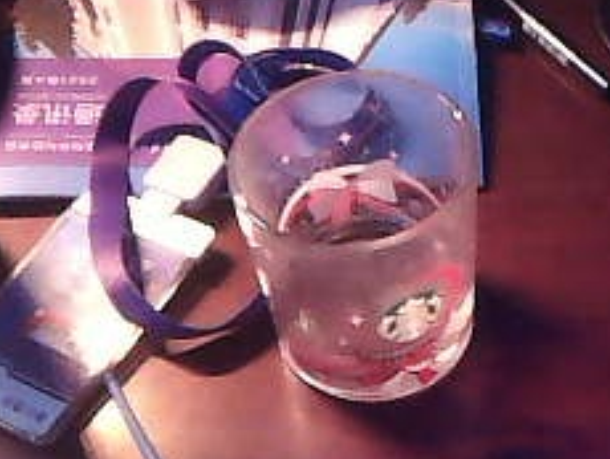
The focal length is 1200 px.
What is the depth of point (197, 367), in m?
0.440
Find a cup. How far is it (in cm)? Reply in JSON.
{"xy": [351, 168], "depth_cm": 38.7}
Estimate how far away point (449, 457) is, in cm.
41.5
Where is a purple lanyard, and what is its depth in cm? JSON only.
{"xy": [221, 83], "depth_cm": 50.2}
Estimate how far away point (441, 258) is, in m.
0.377
